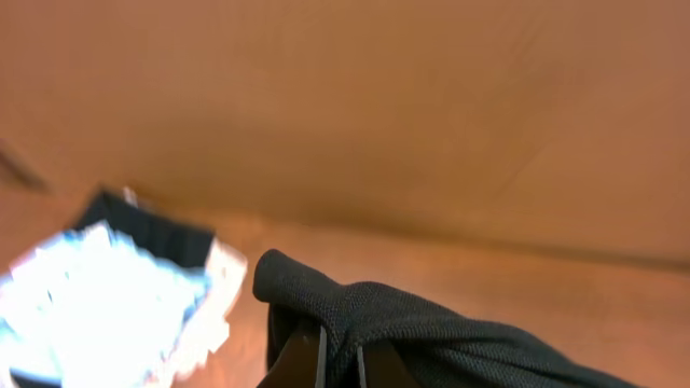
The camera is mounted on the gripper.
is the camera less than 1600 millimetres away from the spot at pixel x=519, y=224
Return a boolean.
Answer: true
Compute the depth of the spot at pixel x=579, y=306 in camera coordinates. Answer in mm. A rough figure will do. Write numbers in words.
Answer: seven hundred eighteen millimetres
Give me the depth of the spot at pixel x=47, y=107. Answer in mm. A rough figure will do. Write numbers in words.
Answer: four hundred eighty-eight millimetres
